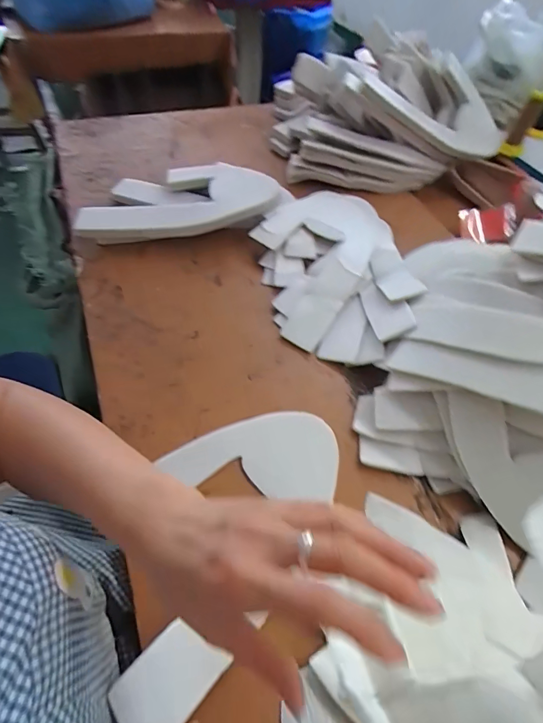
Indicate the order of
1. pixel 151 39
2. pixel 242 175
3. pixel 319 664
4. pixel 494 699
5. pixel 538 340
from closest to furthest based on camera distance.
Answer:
pixel 494 699 < pixel 319 664 < pixel 538 340 < pixel 242 175 < pixel 151 39

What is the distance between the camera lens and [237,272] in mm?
650

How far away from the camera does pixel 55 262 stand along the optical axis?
68.2 centimetres

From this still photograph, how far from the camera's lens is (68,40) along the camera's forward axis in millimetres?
1032

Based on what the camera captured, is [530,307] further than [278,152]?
No

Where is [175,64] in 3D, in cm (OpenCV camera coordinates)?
(-29.1, -90.5, 119.7)

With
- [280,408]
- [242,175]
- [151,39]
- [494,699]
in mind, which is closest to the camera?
[494,699]

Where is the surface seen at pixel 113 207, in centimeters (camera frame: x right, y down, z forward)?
(-26.6, -26.0, 66.2)

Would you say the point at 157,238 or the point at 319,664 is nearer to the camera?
the point at 319,664

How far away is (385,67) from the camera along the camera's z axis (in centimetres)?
78.0

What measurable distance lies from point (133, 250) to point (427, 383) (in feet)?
1.686

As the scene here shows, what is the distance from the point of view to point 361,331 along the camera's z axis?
580 millimetres

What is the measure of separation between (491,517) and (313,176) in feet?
2.254

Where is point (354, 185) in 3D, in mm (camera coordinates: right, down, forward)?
(174, -371, 827)

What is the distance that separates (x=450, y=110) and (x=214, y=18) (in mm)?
1087

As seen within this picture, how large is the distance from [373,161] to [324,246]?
0.280 metres

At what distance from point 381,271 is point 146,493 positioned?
0.514 metres

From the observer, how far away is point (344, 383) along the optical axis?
0.548 meters

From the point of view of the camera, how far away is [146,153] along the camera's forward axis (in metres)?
0.844

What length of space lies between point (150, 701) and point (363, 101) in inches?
36.15

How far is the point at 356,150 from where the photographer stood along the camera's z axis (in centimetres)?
80.1

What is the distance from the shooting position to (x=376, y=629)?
0.188 m

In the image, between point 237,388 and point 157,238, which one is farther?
point 157,238
